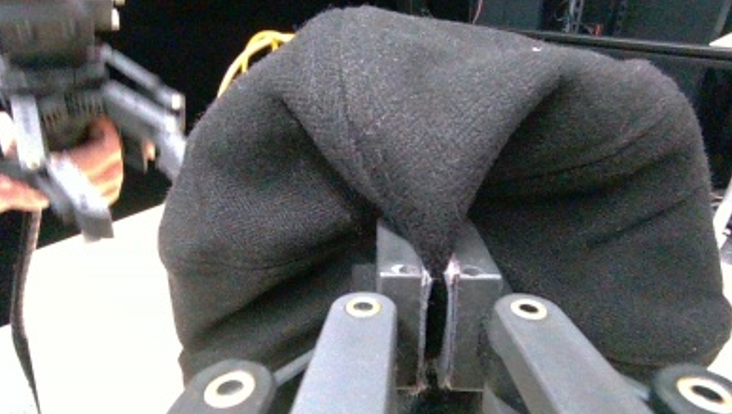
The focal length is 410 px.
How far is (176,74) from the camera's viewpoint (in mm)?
1101

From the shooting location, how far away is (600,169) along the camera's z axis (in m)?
0.091

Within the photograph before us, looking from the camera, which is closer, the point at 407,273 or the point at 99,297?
the point at 407,273

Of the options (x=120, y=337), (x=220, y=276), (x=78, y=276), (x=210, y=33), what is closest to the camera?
(x=220, y=276)

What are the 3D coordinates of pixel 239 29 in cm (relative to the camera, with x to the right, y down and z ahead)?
(-35.4, -49.9, 116.3)

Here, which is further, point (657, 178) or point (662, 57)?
point (662, 57)

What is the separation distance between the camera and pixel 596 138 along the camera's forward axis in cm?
8.9

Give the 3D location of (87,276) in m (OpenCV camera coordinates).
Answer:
(-0.336, 0.085, 0.504)

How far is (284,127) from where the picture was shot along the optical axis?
92mm

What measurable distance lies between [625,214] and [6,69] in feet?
0.961

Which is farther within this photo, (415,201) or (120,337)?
(120,337)

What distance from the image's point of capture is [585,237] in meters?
0.103

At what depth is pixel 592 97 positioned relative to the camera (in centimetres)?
8.7

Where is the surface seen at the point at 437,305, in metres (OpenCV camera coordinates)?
(0.015, 0.021, 0.088)

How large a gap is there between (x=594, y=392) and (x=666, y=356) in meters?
0.061

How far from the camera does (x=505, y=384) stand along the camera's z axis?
69 millimetres

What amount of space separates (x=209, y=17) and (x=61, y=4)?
0.985 meters

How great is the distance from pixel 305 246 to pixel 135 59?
114.3 cm

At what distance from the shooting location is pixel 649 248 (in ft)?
0.328

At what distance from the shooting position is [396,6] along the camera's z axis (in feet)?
4.925

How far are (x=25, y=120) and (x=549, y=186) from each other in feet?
0.825

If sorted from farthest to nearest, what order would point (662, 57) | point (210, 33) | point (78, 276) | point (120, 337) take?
1. point (210, 33)
2. point (662, 57)
3. point (78, 276)
4. point (120, 337)

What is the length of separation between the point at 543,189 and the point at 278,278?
2.73 inches
